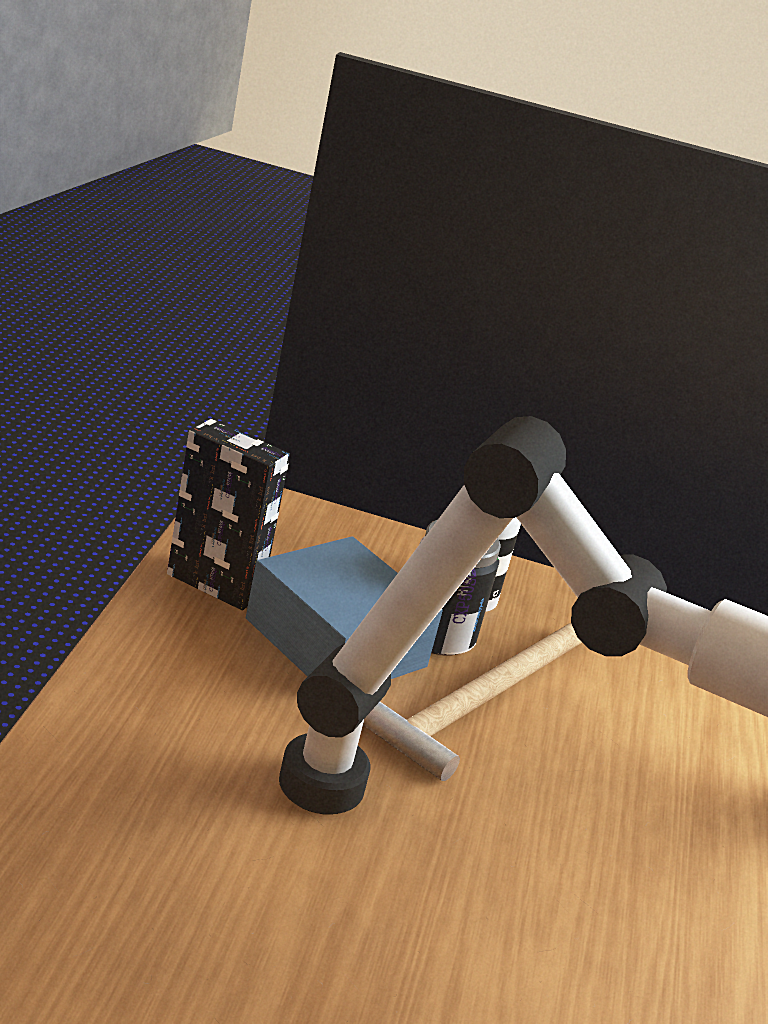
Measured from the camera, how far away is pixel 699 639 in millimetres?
1039

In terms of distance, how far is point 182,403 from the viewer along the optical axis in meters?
3.91

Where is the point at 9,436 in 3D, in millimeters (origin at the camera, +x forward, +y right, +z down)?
(3560, -932, -188)

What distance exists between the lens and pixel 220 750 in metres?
1.27

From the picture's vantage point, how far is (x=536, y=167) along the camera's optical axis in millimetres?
1776

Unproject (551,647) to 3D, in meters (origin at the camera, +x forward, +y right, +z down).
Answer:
(1.480, 0.173, 0.140)

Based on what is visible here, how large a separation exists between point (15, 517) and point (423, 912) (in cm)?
229.0

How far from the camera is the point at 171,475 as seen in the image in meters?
3.56

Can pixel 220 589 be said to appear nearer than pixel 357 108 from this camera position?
Yes

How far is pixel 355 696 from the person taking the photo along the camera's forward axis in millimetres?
1162

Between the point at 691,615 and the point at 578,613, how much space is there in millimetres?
83

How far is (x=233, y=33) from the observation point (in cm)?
599.7

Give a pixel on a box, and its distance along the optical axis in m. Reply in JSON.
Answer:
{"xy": [324, 602], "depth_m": 1.377}

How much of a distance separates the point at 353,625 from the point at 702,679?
0.40 meters

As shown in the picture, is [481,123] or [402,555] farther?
[481,123]

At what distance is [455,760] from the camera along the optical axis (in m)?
1.29

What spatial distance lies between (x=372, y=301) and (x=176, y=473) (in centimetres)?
175.3

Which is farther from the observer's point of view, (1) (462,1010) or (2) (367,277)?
(2) (367,277)
